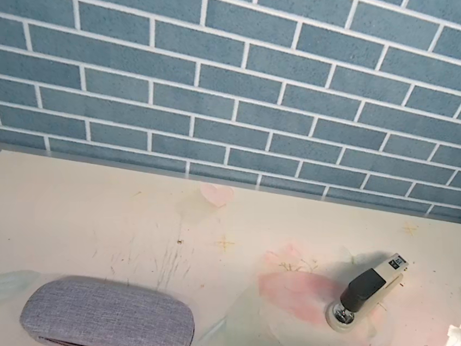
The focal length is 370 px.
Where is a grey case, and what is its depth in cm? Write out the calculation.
Pixel: (97, 316)
Opposite edges: (26, 303), (193, 333)
Size in the image = √((193 - 26)² + (333 - 303)²) = 170 px
Physical size ≈ 16.0 cm
Depth = focal length · physical size / size in the image = 370 · 16.0 / 170 = 34.8 cm
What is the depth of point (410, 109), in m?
0.567
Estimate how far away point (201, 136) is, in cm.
57.3
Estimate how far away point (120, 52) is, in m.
0.489
